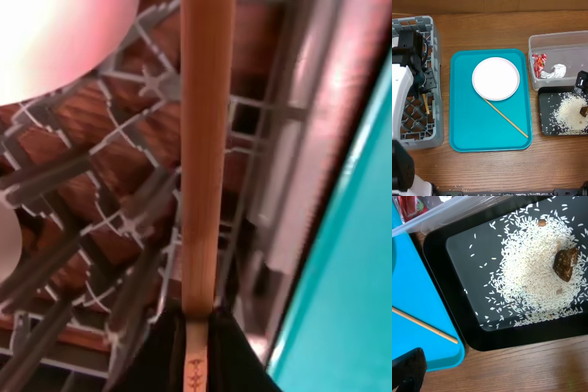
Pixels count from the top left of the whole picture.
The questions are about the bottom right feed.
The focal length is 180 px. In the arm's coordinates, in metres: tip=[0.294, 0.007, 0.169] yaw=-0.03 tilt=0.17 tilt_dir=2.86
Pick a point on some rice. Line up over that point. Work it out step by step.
Rice: pixel (532, 277)
Spot straight below the gripper: (529, 272)
Gap right in the image ≈ 0.005 m
Gap up in the image ≈ -0.007 m
Image right, in the arm's axes = (cos(yaw), sin(yaw)) = (cos(-0.03), sin(-0.03)) = (1.000, -0.030)
Image up, in the arm's axes = (-sin(yaw), cos(yaw)) = (0.030, 1.000)
Move = gap right × image right + gap up × image up = 0.005 × (1.000, -0.030) + (-0.007) × (0.030, 1.000) = (0.005, -0.007) m
Target = tip + move = (0.294, 0.007) + (0.005, -0.007) = (0.299, 0.000) m
Length of the move = √(0.005² + (-0.007)²) = 0.009 m
Lined up before moving (within 0.02 m)? 0.009 < 0.02, so yes
